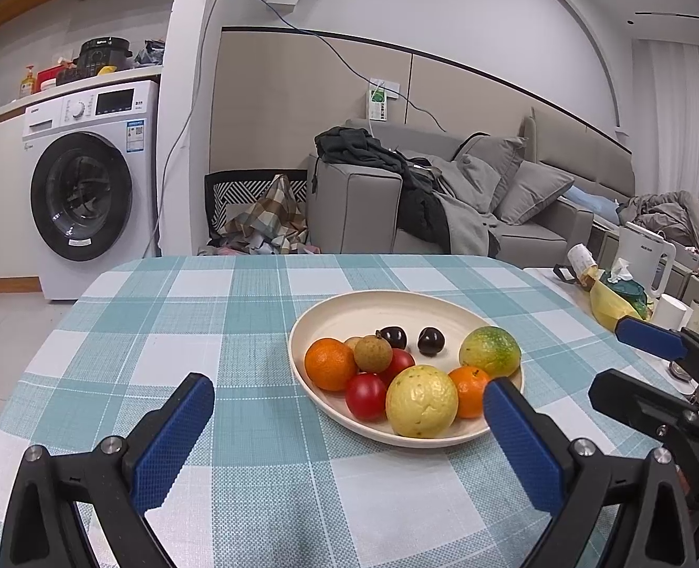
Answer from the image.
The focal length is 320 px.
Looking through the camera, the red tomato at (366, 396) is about 20cm away.
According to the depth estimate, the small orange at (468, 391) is 20cm from the camera.
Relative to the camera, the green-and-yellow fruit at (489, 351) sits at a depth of 23cm.
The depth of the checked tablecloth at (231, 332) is 29cm.
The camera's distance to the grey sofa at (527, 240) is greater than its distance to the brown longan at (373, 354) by 101cm.
